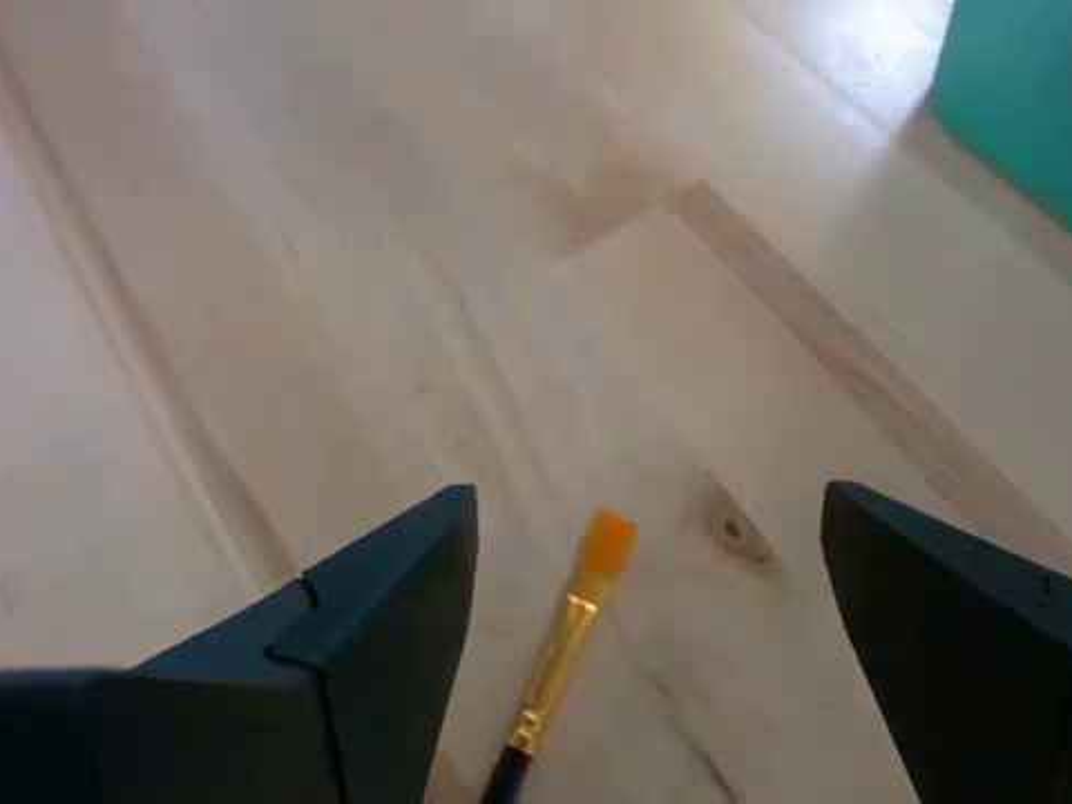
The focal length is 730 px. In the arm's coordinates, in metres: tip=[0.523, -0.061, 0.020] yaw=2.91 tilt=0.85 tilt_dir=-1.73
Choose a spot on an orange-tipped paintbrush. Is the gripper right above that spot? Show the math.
Orange-tipped paintbrush: pixel (563, 637)
Where the gripper would land: (667, 559)
Offset right in the picture: about -0.018 m
Offset up in the picture: about -0.014 m
Picture right, in the arm's axes = (cos(yaw), sin(yaw)) = (cos(2.91), sin(2.91)) = (-0.973, 0.230)
Picture up, in the arm's axes = (-sin(yaw), cos(yaw)) = (-0.230, -0.973)
Move = offset right * picture right + offset up * picture up = -0.018 * (-0.973, 0.230) + (-0.014) * (-0.230, -0.973) = (0.021, 0.009) m
Goal = tip + move = (0.523, -0.061) + (0.021, 0.009) = (0.544, -0.052) m
Length of the move = sqrt(0.021^2 + 0.009^2) = 0.023 m
Lined up (within 0.02 m)? 0.023 >= 0.02, so no
